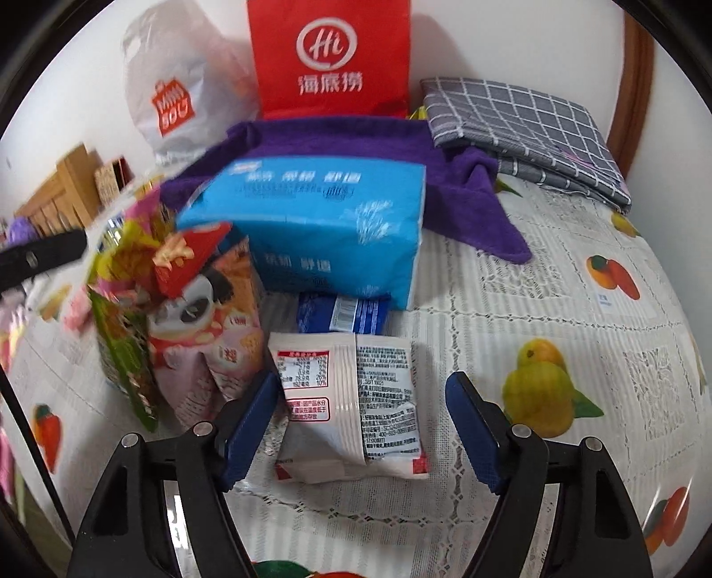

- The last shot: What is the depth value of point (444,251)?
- 19.3 centimeters
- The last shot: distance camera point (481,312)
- 16.0 centimeters
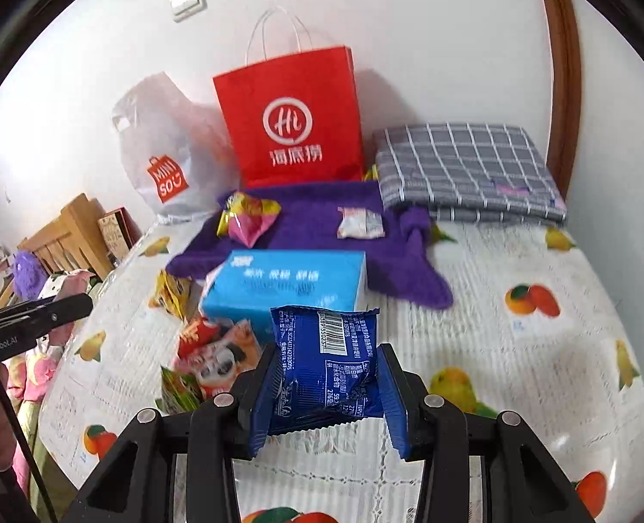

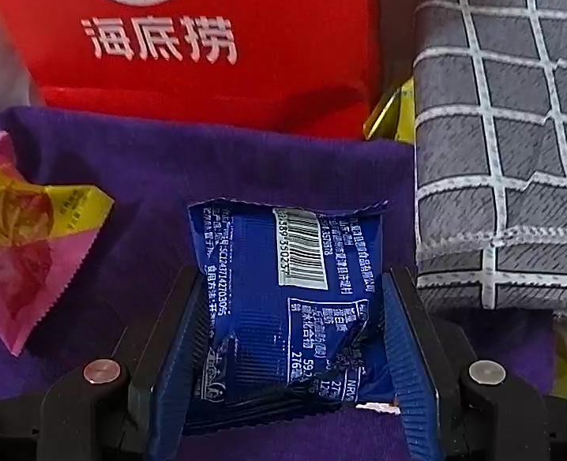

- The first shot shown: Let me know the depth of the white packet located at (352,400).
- 9.9 centimeters
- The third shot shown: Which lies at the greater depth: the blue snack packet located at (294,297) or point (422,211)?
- Point (422,211)
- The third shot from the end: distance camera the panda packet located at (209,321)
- 11.0 centimeters
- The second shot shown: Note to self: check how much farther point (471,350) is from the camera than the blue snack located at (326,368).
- 11.2 centimeters
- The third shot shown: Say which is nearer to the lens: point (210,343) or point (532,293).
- Point (210,343)
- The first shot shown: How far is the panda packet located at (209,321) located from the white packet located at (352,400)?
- 7.2 centimeters
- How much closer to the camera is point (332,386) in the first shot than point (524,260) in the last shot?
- 7.5 centimeters
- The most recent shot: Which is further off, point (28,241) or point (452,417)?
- Point (28,241)
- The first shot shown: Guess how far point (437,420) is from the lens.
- 12.0 centimeters
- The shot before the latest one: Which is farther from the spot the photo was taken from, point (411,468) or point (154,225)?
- Point (154,225)
